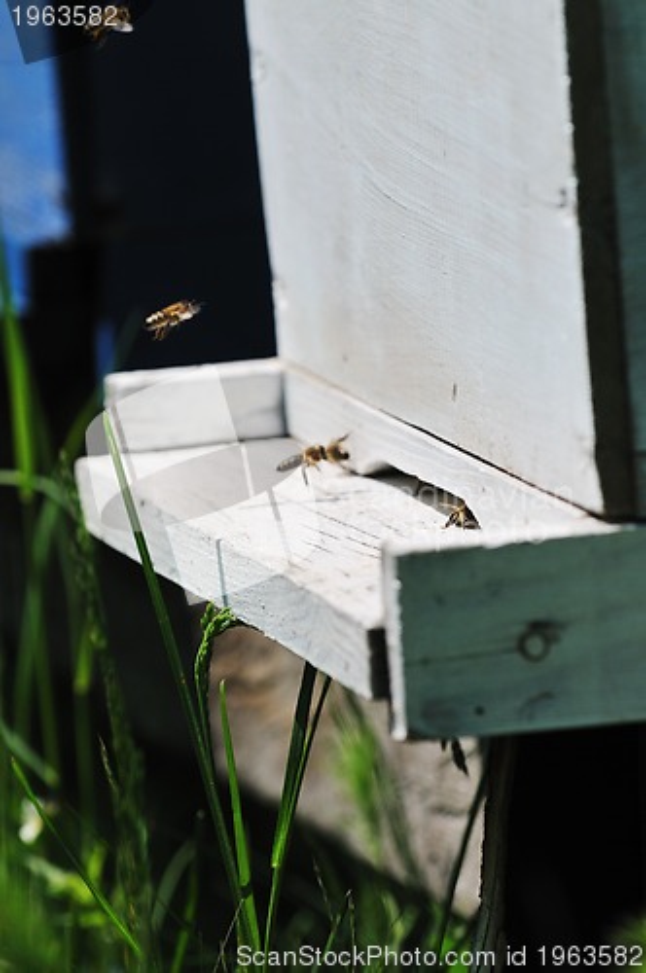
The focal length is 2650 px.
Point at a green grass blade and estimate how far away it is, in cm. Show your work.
Pixel: (178, 680)
Edges: (104, 415), (251, 940)
Span in pixels = √((251 - 104)² + (940 - 415)²) = 545 px
Real span ≈ 9.8 cm
Depth = focal length · real span / span in pixels = 2650 · 9.8 / 545 = 47.7 cm
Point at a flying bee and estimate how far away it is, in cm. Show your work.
Pixel: (316, 456)
Edges: (277, 468), (345, 448)
Span in pixels = √((345 - 277)² + (468 - 448)²) = 71 px
Real span ≈ 1.5 cm
Depth = focal length · real span / span in pixels = 2650 · 1.5 / 71 = 56.0 cm
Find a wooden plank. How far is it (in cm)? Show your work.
Pixel: (267, 543)
Edges: (80, 462), (380, 590)
Span in pixels = √((380 - 80)² + (590 - 462)²) = 326 px
Real span ≈ 6.5 cm
Depth = focal length · real span / span in pixels = 2650 · 6.5 / 326 = 52.8 cm
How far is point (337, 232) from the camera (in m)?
0.584
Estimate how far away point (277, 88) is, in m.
0.617
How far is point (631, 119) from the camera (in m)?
0.452
